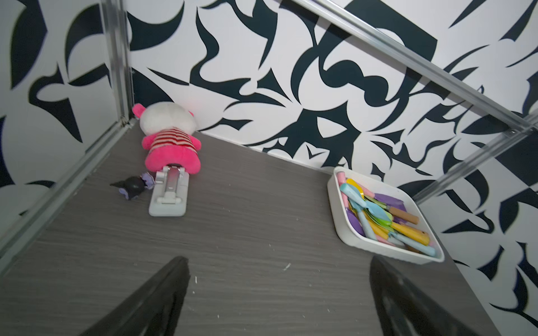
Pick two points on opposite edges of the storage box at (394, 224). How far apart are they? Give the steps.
True size ≈ 35.6 cm
Edges: (329, 200), (437, 240)
Apparent size = √((437 − 329)² + (240 − 200)²) = 115 px
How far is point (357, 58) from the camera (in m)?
0.499
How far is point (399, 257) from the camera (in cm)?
53.6
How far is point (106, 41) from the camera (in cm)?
41.9
